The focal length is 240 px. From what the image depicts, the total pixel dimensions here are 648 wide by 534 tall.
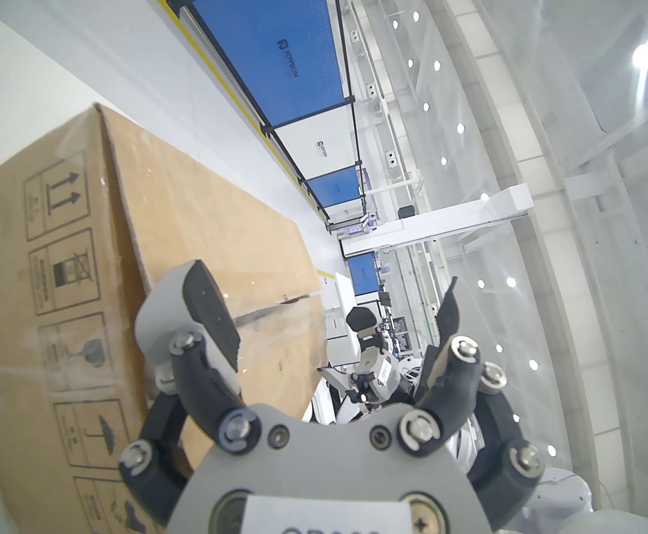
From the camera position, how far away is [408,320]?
25.919 ft

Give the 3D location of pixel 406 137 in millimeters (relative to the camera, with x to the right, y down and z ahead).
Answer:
(2438, -4131, 7578)

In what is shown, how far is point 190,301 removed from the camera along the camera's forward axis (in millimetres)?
81

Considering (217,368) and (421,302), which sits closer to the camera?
(217,368)

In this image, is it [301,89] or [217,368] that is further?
[301,89]

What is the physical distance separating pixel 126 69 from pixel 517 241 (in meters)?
7.216

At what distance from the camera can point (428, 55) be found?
21.940 ft

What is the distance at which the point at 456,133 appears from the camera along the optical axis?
6.878 meters

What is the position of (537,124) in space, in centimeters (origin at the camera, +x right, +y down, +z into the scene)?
(460.0, -318.5, 498.4)

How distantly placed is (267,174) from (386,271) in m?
5.926

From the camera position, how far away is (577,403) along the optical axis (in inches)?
172.43

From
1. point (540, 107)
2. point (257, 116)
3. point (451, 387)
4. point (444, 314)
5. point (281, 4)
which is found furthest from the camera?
point (540, 107)

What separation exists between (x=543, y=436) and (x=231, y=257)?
27.417 ft

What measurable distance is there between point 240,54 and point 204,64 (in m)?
0.384

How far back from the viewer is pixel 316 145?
3.514 m

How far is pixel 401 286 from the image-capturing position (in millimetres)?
7984

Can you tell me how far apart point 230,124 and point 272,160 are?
1020 millimetres

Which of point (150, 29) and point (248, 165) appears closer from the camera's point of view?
point (150, 29)

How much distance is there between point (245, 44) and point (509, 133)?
19.815 ft

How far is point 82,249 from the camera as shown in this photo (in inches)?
4.12

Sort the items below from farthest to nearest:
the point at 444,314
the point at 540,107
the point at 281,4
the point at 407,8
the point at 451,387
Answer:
1. the point at 407,8
2. the point at 540,107
3. the point at 281,4
4. the point at 444,314
5. the point at 451,387

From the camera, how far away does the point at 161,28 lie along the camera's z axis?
4.606 feet

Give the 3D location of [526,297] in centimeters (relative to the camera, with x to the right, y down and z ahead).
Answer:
(467.2, 72.2, 558.0)
